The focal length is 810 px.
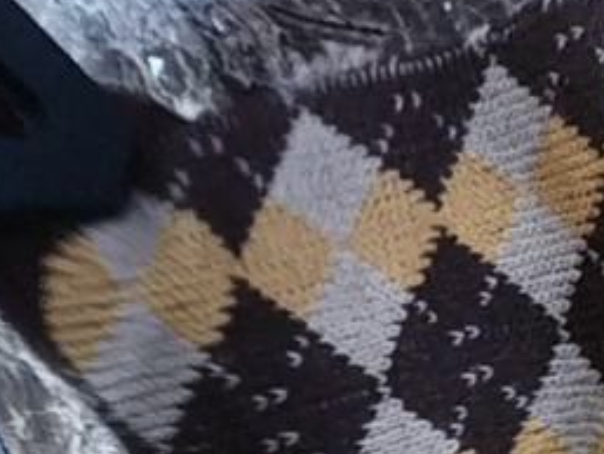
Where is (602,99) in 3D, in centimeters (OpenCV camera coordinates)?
(3.8, -1.6, 9.7)

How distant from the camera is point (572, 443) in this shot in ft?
0.337

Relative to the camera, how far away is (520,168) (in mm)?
105

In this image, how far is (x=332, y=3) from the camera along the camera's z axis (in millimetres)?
127

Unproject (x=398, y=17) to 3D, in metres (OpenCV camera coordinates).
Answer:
(0.015, -0.032, 0.121)

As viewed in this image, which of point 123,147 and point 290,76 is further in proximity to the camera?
point 290,76

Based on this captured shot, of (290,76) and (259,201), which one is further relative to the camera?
(290,76)

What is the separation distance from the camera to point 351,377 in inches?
4.02

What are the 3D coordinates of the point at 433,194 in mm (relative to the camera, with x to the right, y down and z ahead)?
(18, -4, 108)

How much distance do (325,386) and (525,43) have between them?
5.2 cm

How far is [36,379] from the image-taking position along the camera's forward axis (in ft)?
0.583

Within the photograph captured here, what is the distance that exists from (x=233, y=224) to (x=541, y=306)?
42mm

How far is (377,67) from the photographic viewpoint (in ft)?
0.409

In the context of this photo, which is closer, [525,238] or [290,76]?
[525,238]

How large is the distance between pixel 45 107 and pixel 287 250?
0.036 m

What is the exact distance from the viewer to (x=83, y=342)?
0.095 metres

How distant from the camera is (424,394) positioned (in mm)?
103

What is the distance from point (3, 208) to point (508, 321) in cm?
6.6

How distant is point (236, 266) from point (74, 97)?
30 millimetres

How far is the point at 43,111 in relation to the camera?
0.318 ft

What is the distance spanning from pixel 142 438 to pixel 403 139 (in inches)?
2.06
